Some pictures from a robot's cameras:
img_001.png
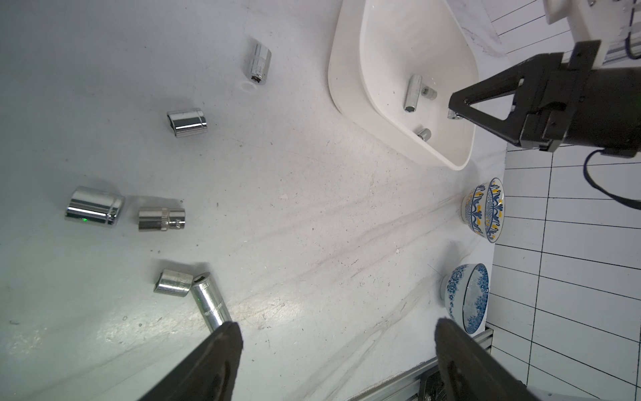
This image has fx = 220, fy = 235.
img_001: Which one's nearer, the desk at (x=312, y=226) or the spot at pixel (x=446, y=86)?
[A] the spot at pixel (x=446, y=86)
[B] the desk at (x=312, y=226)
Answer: B
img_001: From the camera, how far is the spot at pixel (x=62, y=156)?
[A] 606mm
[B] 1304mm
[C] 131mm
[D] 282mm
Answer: C
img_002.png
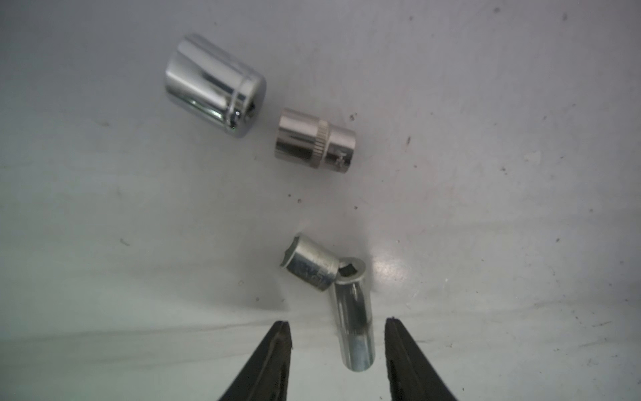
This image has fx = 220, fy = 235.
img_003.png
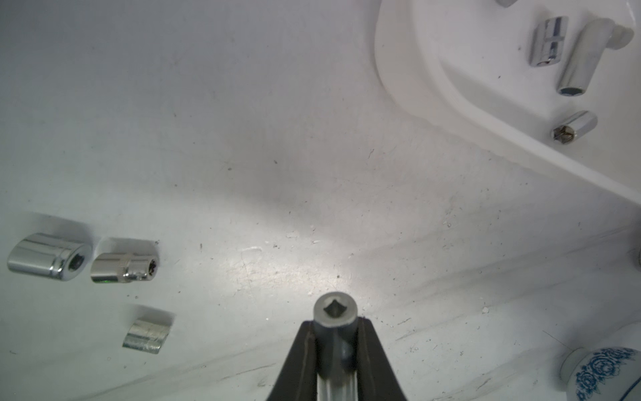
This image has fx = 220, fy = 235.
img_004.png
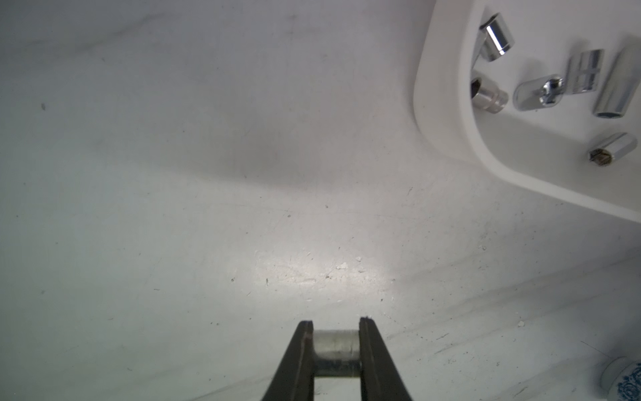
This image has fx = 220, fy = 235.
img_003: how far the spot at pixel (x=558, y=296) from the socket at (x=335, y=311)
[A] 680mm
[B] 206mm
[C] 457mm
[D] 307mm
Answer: D
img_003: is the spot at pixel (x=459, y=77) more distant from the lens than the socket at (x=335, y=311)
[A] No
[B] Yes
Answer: B
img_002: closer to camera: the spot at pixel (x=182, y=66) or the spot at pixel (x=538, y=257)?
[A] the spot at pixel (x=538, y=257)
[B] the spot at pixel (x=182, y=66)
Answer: B
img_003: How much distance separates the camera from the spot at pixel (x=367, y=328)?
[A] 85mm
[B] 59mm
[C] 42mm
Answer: A
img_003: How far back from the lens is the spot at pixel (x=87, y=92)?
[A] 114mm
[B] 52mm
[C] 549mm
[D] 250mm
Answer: A
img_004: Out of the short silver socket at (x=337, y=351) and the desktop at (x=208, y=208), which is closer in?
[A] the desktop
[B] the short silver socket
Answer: B
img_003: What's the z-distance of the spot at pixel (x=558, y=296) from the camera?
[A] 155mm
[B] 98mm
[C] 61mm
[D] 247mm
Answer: D
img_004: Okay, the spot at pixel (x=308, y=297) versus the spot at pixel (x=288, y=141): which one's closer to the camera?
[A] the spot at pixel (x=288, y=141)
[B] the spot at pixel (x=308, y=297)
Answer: A
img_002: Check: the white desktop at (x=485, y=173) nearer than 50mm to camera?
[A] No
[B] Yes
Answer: A
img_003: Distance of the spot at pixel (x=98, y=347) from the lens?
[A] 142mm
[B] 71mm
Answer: A
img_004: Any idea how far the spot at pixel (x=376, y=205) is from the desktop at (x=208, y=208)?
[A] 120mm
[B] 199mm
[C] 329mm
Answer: A
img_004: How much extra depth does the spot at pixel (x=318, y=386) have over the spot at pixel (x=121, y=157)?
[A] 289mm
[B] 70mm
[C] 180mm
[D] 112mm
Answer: B
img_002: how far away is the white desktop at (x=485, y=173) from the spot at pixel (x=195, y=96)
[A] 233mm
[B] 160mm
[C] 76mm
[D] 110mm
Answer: D
